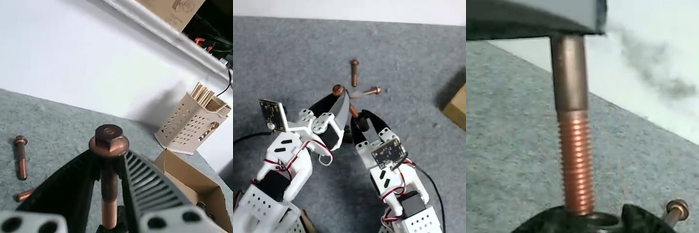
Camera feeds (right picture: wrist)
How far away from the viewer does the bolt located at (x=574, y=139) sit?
12.3 centimetres
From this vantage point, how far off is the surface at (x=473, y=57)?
59.1 centimetres
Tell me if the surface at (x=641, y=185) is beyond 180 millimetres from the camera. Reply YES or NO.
YES
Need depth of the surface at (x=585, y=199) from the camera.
11.7 centimetres
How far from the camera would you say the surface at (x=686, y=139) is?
49.0 centimetres
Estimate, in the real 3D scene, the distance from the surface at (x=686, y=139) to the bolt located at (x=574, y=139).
39.1 centimetres
